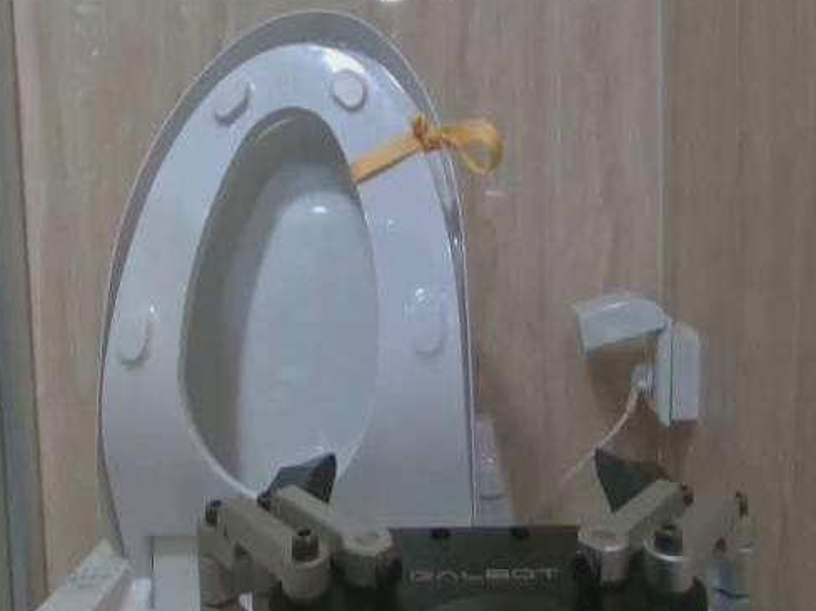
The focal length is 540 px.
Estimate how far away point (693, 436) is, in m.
0.690
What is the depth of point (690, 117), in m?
0.690
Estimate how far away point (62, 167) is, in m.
0.882
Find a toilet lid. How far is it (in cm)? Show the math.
Pixel: (284, 316)
Edge pixels: (109, 295), (463, 279)
Size in pixels = sqrt((463 - 109)^2 + (295 - 279)^2) = 354 px
Actual size ≈ 34.0 cm
Depth = focal length * actual size / size in pixels = 540 * 34.0 / 354 = 51.9 cm
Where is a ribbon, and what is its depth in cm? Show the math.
Pixel: (426, 137)
Edge pixels: (376, 149), (501, 141)
Size in pixels = sqrt((501 - 376)^2 + (149 - 141)^2) = 125 px
Actual size ≈ 11.8 cm
Depth = focal length * actual size / size in pixels = 540 * 11.8 / 125 = 51.0 cm
